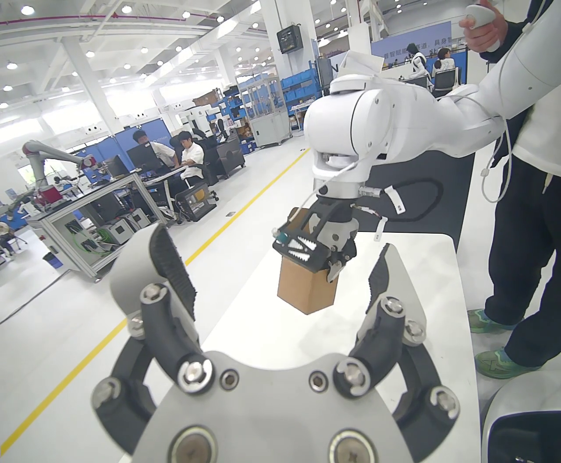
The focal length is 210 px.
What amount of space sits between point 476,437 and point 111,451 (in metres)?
1.570

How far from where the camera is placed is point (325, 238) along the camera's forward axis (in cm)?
33.1

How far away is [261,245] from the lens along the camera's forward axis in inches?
82.52

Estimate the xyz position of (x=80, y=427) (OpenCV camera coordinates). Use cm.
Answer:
(-115.4, 115.3, 108.7)

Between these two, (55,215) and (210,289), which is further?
(55,215)

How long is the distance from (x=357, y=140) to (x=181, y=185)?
3.410 m

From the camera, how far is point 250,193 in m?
3.450

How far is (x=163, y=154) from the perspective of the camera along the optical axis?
3067 mm

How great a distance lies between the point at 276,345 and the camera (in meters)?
0.507

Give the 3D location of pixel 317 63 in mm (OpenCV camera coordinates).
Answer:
(1232, -4822, 5699)

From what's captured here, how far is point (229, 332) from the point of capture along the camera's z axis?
1.910 feet

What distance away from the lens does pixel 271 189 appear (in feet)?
10.708

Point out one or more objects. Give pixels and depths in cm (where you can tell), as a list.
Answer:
- small brown carton [307,293]: 36.3 cm
- controller [482,22]

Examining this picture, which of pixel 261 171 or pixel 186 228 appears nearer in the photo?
pixel 186 228

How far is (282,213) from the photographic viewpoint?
251.3cm

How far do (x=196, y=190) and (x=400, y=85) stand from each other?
10.598 ft

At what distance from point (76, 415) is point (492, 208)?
10.907ft

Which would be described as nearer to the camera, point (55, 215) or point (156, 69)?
point (55, 215)
